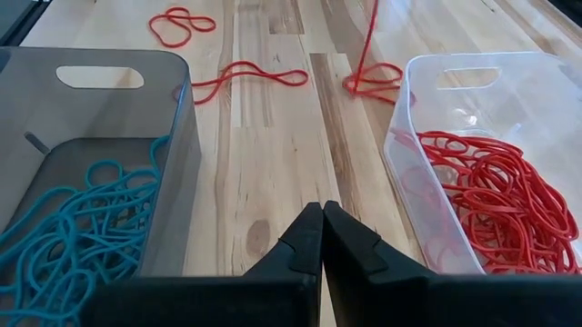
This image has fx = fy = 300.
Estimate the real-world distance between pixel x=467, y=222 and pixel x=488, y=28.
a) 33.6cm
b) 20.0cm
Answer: a)
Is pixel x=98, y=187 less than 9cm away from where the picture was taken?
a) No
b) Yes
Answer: a)
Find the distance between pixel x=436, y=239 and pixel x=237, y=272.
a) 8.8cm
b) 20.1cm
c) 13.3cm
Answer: c)
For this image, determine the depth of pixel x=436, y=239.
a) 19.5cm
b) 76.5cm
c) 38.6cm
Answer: a)
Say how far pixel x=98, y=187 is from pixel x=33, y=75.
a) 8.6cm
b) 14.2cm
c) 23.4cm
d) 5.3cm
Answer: a)
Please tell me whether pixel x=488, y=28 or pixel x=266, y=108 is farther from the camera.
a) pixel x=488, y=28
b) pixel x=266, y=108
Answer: a)
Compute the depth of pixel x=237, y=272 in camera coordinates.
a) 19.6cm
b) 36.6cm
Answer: a)
